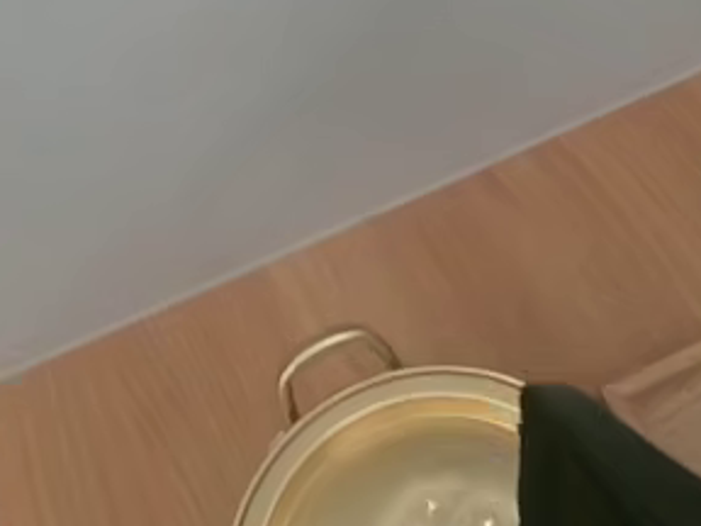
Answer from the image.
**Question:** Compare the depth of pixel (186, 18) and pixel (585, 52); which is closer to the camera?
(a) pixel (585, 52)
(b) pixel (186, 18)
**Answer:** b

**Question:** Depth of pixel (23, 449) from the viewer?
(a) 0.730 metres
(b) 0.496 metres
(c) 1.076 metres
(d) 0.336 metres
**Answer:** b

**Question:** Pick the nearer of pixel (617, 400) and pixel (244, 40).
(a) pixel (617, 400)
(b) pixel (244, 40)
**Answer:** b

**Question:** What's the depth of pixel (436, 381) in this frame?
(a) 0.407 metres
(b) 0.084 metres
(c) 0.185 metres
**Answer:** a

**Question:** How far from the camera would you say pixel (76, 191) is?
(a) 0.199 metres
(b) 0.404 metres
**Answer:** b

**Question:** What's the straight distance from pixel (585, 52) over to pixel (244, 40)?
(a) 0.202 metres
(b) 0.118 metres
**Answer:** a

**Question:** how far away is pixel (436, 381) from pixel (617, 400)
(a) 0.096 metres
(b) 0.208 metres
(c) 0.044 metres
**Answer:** a

